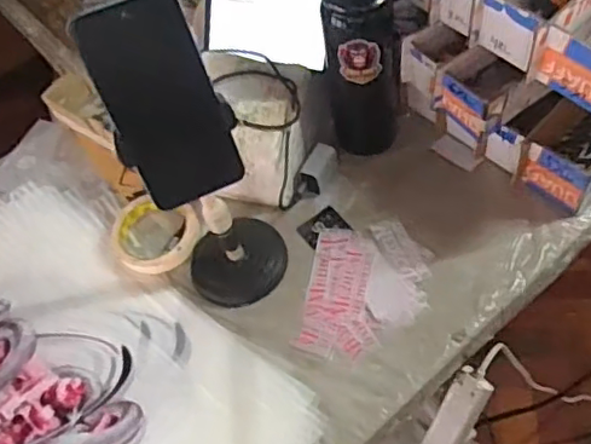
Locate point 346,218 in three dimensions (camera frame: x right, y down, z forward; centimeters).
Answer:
(6.2, -0.5, 81.2)

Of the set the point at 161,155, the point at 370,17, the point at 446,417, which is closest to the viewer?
the point at 161,155

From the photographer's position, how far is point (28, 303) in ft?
2.661

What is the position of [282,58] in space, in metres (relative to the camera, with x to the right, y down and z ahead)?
(-0.016, -0.199, 0.821)

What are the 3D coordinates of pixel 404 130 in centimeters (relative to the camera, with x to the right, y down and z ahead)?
(14.2, -12.0, 86.7)

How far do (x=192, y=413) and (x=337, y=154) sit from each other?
1.153 ft

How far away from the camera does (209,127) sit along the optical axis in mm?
537

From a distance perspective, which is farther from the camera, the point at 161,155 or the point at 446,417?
the point at 446,417

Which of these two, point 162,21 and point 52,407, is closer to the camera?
point 162,21

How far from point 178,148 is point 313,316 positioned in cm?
28.4

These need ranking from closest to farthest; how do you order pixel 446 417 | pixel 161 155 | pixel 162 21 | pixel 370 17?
pixel 162 21 → pixel 161 155 → pixel 370 17 → pixel 446 417

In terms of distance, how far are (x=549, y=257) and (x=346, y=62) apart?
0.314m

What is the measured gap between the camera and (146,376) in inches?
29.00

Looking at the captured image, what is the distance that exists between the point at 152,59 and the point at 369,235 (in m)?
0.376

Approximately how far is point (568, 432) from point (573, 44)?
0.992m

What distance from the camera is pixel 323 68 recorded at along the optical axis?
0.817m

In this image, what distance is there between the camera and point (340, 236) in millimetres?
797

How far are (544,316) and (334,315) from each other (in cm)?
91.7

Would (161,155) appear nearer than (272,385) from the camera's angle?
Yes

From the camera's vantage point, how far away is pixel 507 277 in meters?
0.731

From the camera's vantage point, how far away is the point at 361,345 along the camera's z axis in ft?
2.328

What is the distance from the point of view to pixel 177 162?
54.3cm

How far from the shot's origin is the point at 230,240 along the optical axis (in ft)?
2.566
